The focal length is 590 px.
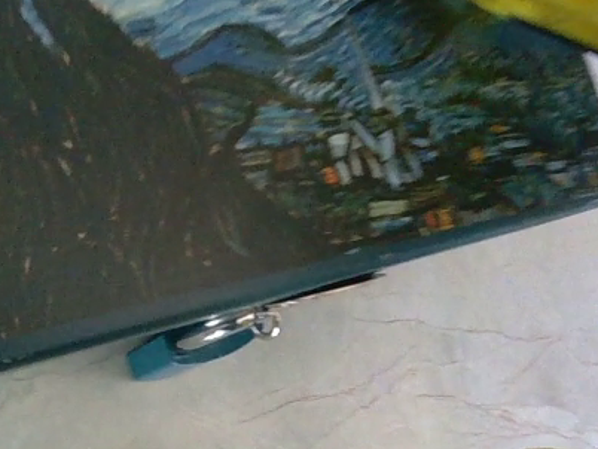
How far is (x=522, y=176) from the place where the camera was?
0.12 meters

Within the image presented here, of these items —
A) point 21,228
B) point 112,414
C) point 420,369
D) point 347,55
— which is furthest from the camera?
point 420,369

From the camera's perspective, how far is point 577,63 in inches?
5.53

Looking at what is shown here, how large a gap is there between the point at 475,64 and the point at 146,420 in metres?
0.10

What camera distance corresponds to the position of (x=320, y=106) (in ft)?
0.30

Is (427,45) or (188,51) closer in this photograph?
(188,51)

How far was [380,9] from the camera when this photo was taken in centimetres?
10.6

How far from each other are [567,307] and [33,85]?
23.6 cm

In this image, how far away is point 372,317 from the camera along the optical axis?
18.6cm

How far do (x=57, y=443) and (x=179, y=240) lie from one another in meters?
0.08

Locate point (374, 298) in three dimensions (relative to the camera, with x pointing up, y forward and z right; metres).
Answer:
(-0.024, 0.189, 0.023)

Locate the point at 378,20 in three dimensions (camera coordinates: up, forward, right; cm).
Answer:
(3.5, 10.6, 1.3)

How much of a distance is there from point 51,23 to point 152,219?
0.03 m

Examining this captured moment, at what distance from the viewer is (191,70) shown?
7.9 centimetres

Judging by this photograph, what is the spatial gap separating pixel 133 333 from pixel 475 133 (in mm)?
75

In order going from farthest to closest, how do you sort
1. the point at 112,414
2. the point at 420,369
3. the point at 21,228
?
the point at 420,369
the point at 112,414
the point at 21,228

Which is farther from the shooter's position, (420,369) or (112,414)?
(420,369)

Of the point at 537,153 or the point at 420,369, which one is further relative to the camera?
the point at 420,369

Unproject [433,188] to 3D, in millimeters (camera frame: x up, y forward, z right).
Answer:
(6, 101, 22)

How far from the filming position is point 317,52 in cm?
9.4

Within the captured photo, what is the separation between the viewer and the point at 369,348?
18.2cm

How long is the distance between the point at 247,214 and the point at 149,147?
0.02 meters

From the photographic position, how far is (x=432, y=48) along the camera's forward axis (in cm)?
11.2
